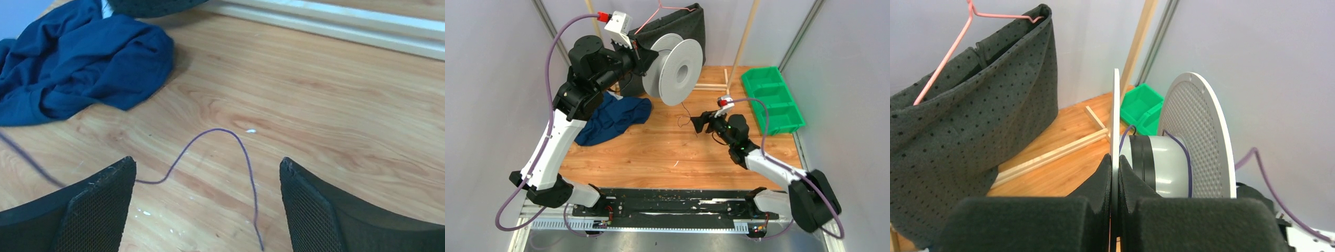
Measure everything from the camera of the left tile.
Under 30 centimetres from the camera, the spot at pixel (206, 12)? No.
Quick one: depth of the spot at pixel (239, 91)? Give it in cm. 38.8 centimetres.
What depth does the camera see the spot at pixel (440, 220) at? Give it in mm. 257 millimetres.
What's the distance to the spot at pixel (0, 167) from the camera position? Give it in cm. 42.9 centimetres.
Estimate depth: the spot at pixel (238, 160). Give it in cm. 33.7 centimetres.
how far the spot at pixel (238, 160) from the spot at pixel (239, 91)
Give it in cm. 10.0 centimetres.
